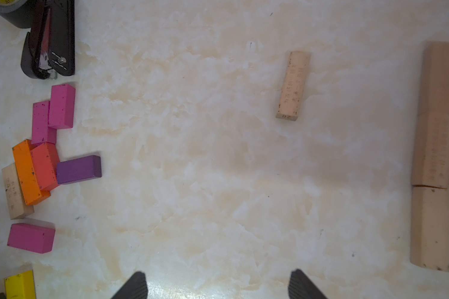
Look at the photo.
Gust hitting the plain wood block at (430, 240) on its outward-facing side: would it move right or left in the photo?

left

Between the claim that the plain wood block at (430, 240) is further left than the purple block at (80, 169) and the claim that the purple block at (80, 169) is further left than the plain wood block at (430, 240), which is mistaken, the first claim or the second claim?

the first claim

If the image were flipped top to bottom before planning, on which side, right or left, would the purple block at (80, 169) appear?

left

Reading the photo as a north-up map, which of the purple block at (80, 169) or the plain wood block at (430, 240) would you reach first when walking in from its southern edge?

the plain wood block

